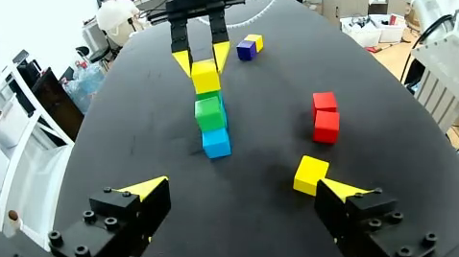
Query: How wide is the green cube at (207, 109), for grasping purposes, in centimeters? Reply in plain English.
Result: For the green cube at (207, 109), the width is 3.3 cm.
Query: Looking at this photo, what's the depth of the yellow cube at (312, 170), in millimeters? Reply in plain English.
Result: The distance from the camera to the yellow cube at (312, 170) is 197 mm.
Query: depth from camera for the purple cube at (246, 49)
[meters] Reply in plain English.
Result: From the viewpoint of this photo, the purple cube at (246, 49) is 0.402 m away.
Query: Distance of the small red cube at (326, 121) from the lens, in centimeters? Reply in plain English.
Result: Along the camera's viewing axis, the small red cube at (326, 121) is 23.9 cm out.
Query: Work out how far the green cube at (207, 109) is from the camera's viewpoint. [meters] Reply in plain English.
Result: The green cube at (207, 109) has a depth from the camera of 0.244 m.
